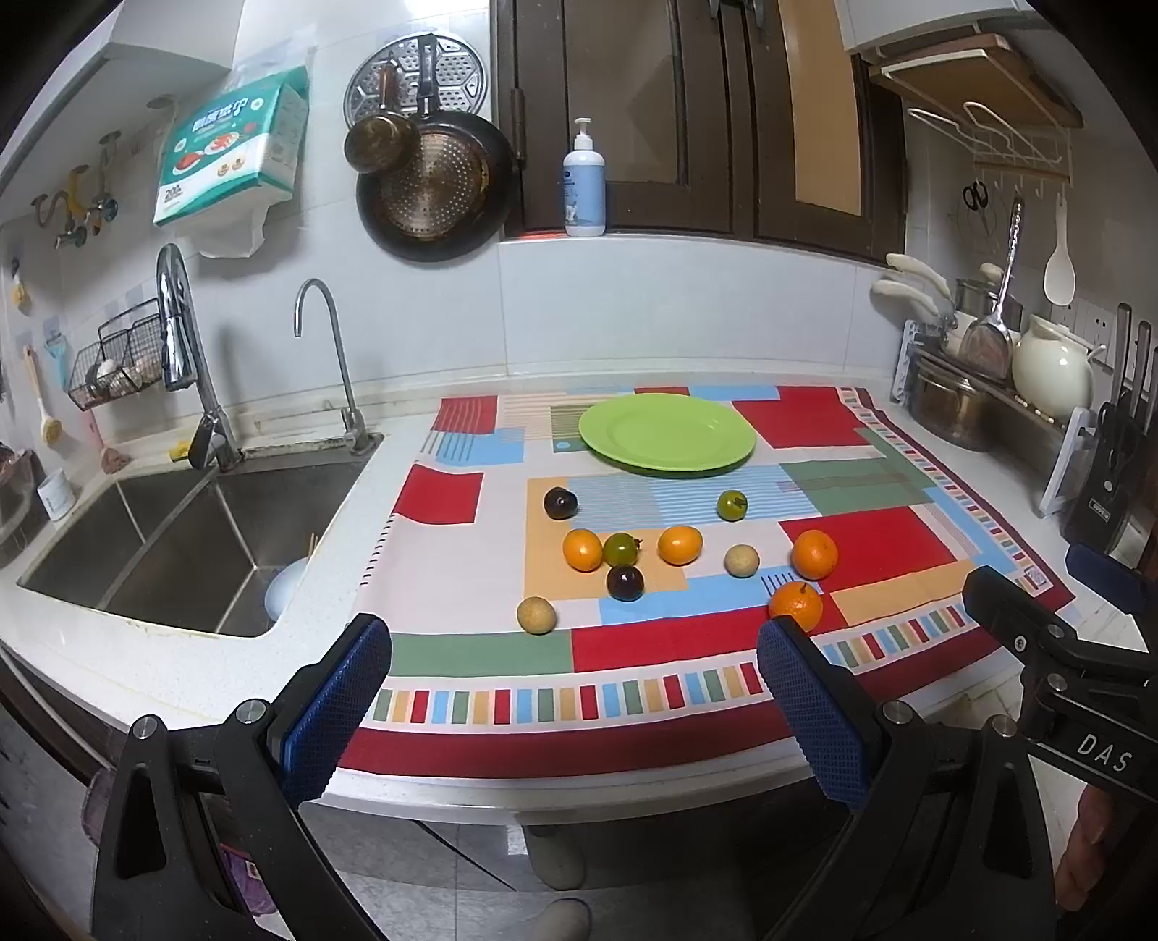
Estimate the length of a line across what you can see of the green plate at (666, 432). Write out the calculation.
Physical size ≈ 21.8 cm
Opposite edges: (578, 430), (756, 438)
Apparent size = √((756 − 578)² + (438 − 430)²) = 178 px
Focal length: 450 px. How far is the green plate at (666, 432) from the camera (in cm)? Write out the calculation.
Depth = focal length × physical size / apparent size = 450 × 21.8 / 178 = 55.1 cm
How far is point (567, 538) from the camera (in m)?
0.35
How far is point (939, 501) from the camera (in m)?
0.41
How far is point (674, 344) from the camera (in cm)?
64.1
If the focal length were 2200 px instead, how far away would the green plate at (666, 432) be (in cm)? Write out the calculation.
Depth = focal length × physical size / apparent size = 2200 × 21.8 / 178 = 269.4 cm
